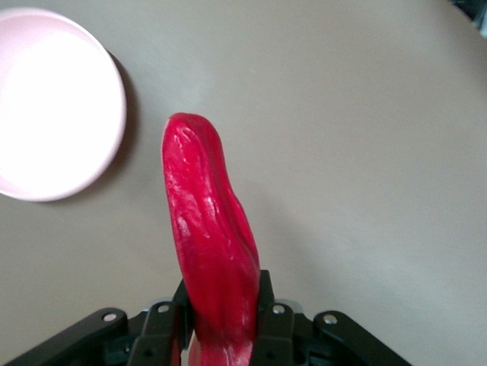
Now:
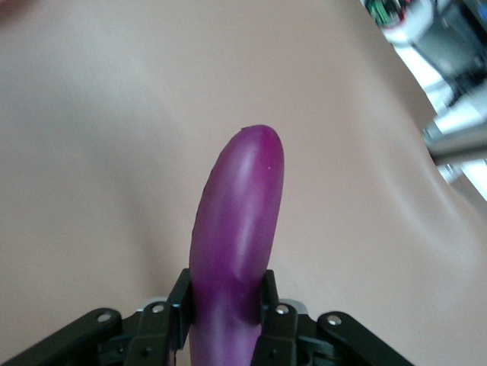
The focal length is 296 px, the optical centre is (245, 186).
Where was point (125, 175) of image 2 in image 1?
hidden
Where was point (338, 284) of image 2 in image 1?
out of view
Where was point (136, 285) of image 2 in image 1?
out of view
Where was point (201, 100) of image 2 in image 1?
[314, 213]
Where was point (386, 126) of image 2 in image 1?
out of view
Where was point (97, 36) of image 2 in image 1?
hidden
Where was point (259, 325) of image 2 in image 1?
moved
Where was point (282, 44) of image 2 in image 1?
[393, 126]
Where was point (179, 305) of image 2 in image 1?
on the gripper
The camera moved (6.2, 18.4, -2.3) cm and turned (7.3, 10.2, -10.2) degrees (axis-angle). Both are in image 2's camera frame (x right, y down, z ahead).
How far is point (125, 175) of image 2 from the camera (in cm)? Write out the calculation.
Same point in image 1: hidden, so can't triangulate
Depth by eye ≈ 33.5 cm
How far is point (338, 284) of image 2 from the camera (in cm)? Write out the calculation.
Same point in image 1: out of view, so can't triangulate
Depth by eye ≈ 36.6 cm
